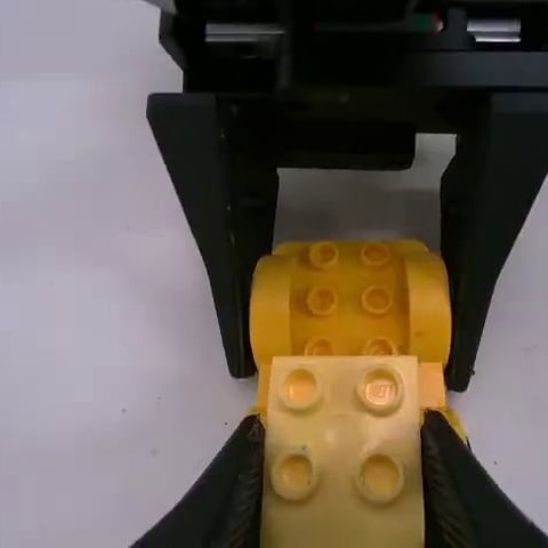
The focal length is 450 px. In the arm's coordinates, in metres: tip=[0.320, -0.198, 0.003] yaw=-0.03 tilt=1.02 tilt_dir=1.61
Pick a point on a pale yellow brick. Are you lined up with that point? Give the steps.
Pale yellow brick: at (341, 451)
Going straight down, the gripper lands at: (342, 440)
Gap right in the image ~ 0.000 m
Gap up in the image ~ -0.004 m
Image right, in the arm's axes = (cos(yaw), sin(yaw)) = (cos(-0.03), sin(-0.03)) = (1.000, -0.030)
Image up, in the arm's axes = (-sin(yaw), cos(yaw)) = (0.030, 1.000)
Move = gap right * image right + gap up * image up = 0.000 * (1.000, -0.030) + (-0.004) * (0.030, 1.000) = (0.000, -0.004) m
Target = tip + move = (0.320, -0.198) + (0.000, -0.004) = (0.320, -0.202) m
Length of the move = sqrt(0.000**2 + (-0.004)**2) = 0.004 m
Lined up (within 0.02 m)? 0.004 < 0.02, so yes
